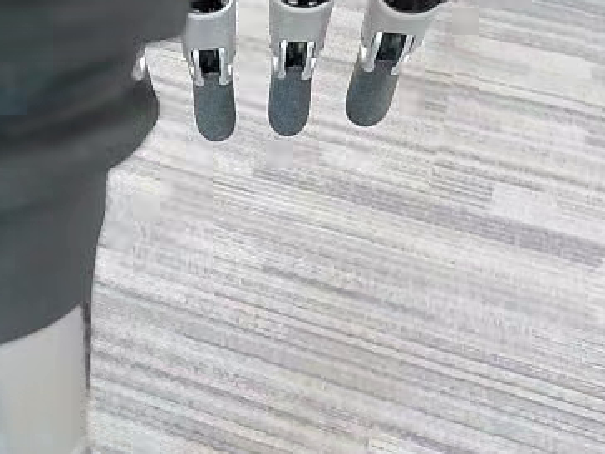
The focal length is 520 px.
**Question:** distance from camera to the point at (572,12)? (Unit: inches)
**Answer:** The depth is 31.7 in.

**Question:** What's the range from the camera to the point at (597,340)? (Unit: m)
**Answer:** About 0.636 m from the camera.

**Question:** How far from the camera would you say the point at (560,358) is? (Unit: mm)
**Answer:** Roughly 621 mm.

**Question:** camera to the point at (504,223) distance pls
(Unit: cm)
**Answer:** Close to 67.2 cm.

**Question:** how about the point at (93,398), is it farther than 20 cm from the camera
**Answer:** Yes

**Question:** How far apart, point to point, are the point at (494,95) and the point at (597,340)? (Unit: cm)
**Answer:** approx 31.1 cm

